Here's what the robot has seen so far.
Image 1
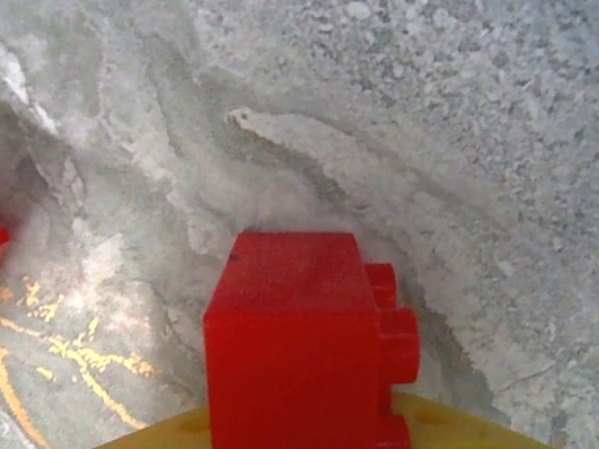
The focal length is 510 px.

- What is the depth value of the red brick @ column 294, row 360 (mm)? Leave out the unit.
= 58
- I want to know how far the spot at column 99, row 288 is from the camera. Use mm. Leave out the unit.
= 88
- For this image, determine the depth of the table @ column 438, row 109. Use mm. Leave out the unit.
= 79
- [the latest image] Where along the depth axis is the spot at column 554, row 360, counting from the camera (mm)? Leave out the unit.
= 92
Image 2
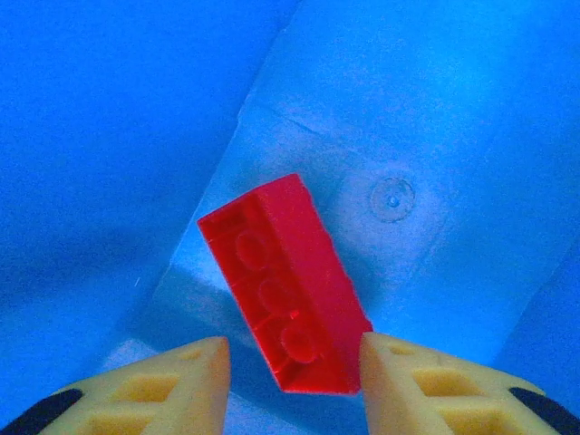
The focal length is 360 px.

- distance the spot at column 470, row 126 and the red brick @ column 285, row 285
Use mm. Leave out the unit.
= 87
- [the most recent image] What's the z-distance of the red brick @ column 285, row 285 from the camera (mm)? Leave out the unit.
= 103
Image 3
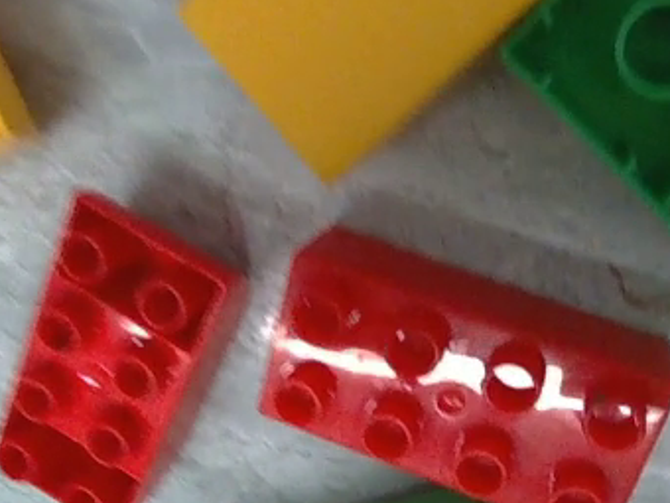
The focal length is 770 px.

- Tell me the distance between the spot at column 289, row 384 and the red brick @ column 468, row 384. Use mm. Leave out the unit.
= 29
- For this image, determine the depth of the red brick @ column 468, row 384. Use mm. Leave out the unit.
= 120
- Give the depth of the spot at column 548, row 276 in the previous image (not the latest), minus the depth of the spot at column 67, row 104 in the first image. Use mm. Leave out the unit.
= 48
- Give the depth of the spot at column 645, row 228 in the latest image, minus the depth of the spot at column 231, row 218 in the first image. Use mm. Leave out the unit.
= 40
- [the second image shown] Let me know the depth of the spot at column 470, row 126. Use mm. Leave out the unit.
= 126
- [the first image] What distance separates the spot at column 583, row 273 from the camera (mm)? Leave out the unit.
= 87
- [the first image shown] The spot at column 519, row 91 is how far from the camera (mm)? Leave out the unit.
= 79
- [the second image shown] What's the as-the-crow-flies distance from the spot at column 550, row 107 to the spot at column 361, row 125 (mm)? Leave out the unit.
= 67
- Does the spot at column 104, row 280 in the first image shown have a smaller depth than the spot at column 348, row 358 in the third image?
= yes
